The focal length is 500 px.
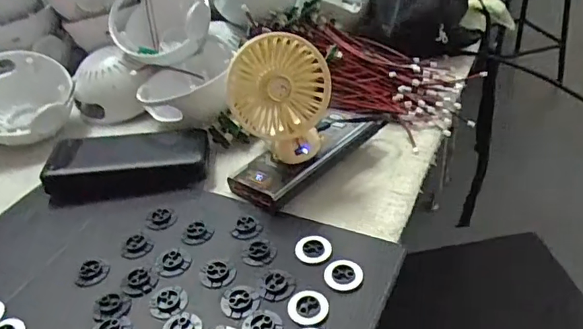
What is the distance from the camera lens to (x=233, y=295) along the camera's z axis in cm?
37.2

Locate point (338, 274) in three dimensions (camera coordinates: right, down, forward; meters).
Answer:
(0.035, 0.083, 0.381)

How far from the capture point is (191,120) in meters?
0.521

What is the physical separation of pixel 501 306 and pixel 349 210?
57.1cm

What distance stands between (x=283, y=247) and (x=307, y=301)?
0.190ft

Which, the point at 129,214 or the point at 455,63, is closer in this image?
the point at 129,214

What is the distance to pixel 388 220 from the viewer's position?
43.9 centimetres

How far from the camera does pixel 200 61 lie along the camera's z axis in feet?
1.896

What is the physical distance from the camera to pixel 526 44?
211.3cm

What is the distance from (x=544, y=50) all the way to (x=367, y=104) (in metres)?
1.965

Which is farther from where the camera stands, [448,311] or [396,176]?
[448,311]

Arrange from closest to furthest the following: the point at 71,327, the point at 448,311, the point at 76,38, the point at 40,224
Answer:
the point at 71,327 < the point at 40,224 < the point at 76,38 < the point at 448,311

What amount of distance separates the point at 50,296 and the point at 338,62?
0.381 meters

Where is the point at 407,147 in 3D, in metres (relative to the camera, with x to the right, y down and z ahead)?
(0.120, -0.018, 0.522)

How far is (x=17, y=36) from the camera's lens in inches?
23.64

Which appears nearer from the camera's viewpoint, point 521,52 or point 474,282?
point 474,282

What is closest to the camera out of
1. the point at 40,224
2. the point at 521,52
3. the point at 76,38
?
the point at 40,224

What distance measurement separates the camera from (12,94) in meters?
0.592

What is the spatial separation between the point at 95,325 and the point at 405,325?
63.2cm

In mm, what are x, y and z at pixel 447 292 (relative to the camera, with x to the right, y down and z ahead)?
(280, 229, 908)

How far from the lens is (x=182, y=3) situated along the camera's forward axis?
0.580 m

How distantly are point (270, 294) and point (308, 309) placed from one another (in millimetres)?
32

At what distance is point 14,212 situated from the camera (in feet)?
1.511
